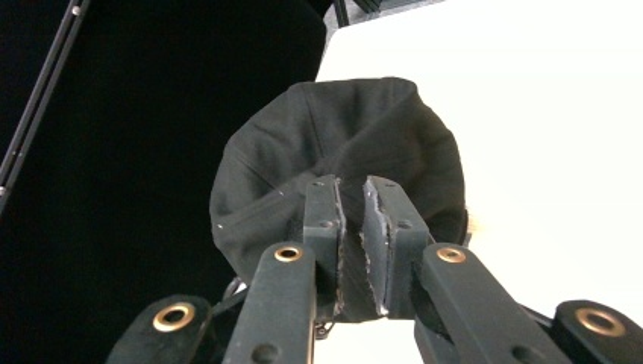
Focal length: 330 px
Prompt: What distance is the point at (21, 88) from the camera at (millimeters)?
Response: about 822 mm

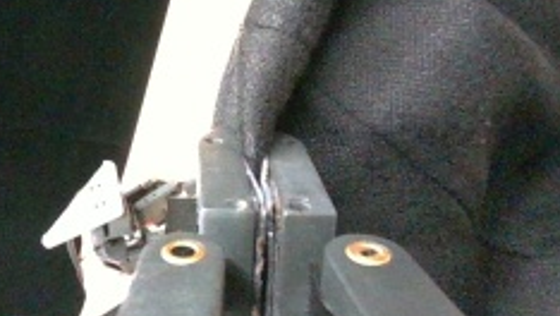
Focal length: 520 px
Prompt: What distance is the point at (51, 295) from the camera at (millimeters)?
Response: about 1358 mm

